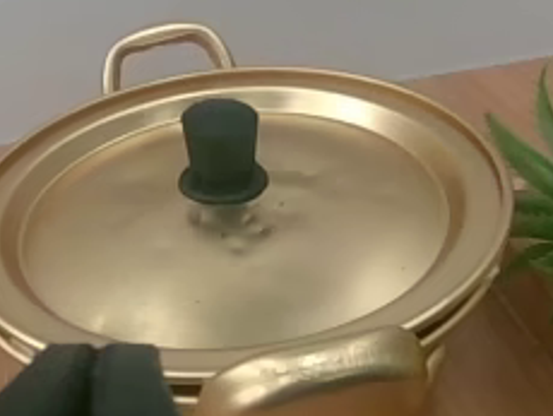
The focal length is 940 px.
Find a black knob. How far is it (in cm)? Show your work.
Location: (222, 174)
Edge pixels: (223, 99), (223, 203)
Apparent size = 203 − 99 = 104 px
True size ≈ 3.1 cm
Distance = focal length × true size ÷ apparent size = 940 × 3.1 ÷ 104 = 28.0 cm
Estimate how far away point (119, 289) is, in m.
0.26
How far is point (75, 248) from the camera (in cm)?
28.3
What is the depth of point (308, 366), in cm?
19.6
